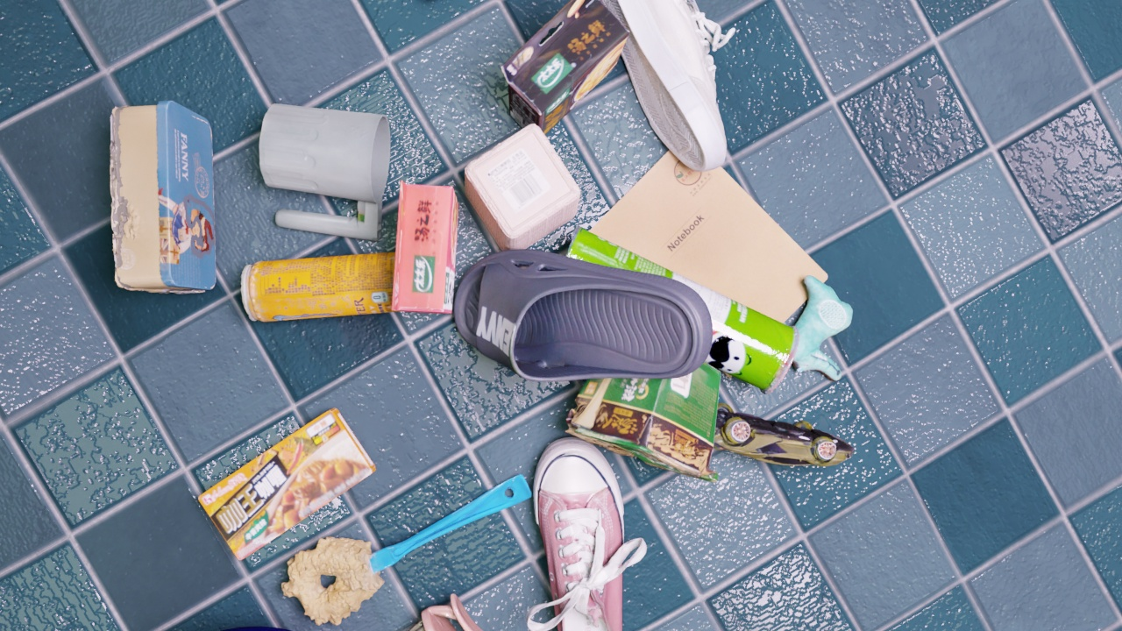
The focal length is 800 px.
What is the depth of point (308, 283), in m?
0.74
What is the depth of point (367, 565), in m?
0.76
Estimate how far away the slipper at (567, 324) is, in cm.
70.4
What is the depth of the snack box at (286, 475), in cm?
78.3
